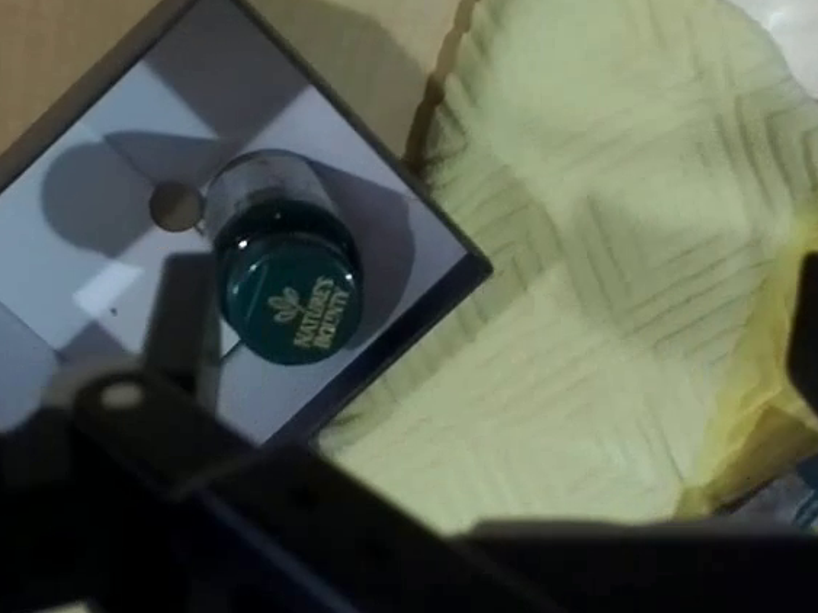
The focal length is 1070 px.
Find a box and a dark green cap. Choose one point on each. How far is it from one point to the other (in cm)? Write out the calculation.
Box: at (13, 295), depth ≈ 41.1 cm
Dark green cap: at (291, 281), depth ≈ 31.7 cm
Difference in the image plane ≈ 11.0 cm
Depth difference = 41.1 − 31.7 = 9.4 cm
Distance = √(difference in the image plane² + depth difference²) = √(11.0² + 9.4²) = 14.5 cm
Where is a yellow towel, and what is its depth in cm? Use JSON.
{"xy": [647, 172], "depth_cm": 43.1}
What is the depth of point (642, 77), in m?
0.419
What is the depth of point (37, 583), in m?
0.115
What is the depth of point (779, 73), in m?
0.411
